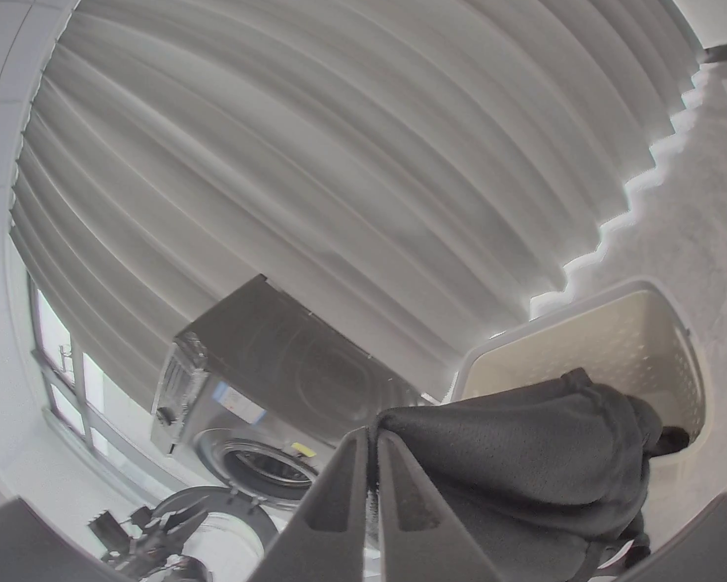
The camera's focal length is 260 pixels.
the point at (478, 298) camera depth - 824 mm.
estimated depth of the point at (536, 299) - 807 mm.
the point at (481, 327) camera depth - 893 mm.
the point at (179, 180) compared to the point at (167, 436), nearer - The point at (167, 436).
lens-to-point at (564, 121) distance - 564 mm.
